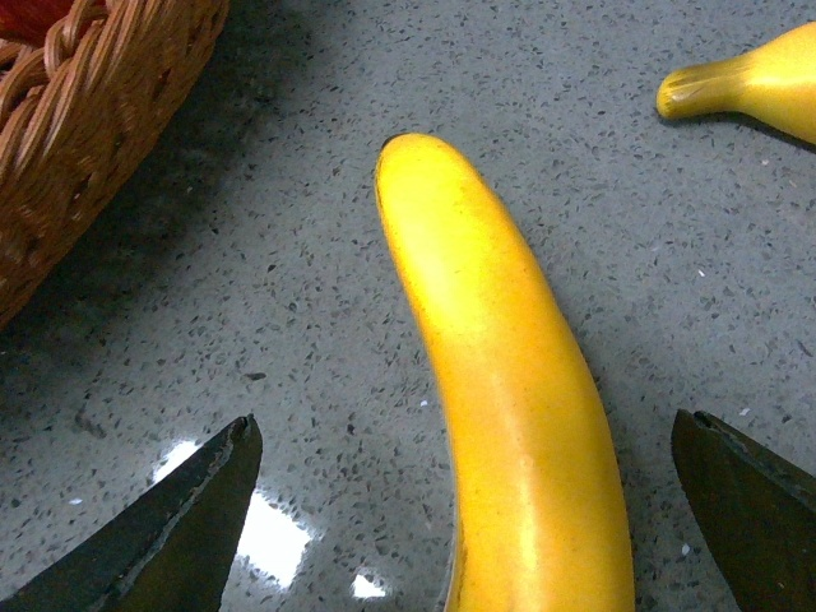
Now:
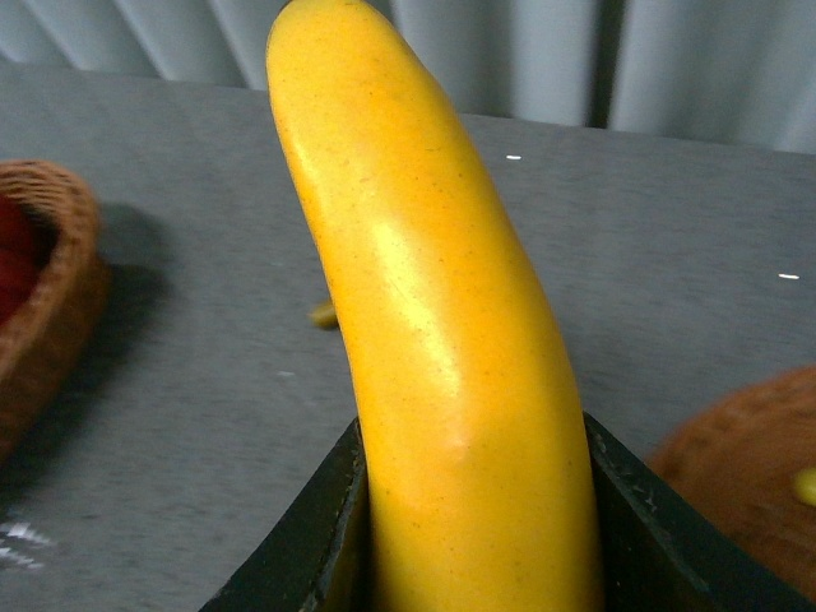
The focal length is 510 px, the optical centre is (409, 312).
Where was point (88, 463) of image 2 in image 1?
[241, 281]
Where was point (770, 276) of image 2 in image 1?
out of view
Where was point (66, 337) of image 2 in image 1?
[198, 45]
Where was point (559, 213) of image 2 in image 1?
out of view
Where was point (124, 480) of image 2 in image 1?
[314, 322]
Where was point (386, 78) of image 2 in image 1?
moved
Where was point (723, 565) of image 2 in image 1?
on the gripper
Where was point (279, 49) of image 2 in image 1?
moved
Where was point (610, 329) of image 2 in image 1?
out of view
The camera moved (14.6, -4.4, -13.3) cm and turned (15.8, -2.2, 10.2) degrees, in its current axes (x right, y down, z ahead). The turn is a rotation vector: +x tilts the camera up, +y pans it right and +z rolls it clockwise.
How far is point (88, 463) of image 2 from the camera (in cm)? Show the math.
Same point in image 1: (241, 281)
Lens distortion: small
Corrected for the turn = (241, 281) rotated by (-15.8, 2.2, -10.2) degrees = (268, 452)
Parallax in x = 268 - 88 = 180 px
Pixels from centre = 268 - 409 = -141 px
Depth = (focal length × move right - pixels from centre × move ahead) / parallax = (510 × 14.6 - (-141) × (-13.3)) / 180 = (7446 - 1875.3) / 180 = 5570.7 / 180 = 30.9 cm
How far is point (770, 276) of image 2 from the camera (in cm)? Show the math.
Same point in image 1: out of view, so can't triangulate
Depth ≈ 28.3 cm
